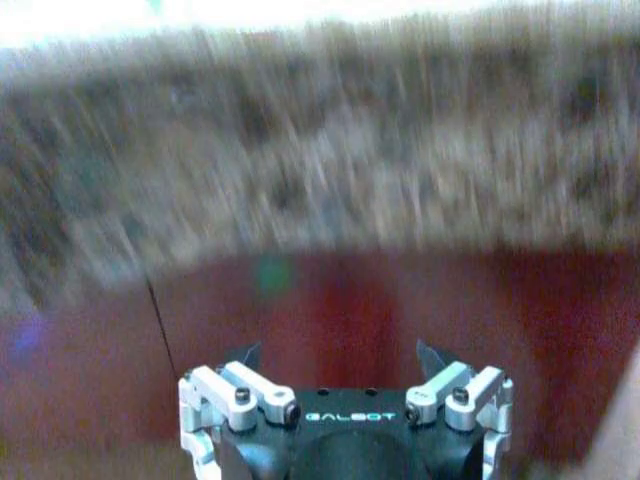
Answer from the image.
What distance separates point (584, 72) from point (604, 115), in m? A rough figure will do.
about 0.05 meters
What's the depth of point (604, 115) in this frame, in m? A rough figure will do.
about 0.34 meters
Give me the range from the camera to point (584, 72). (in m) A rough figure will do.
about 0.33 meters
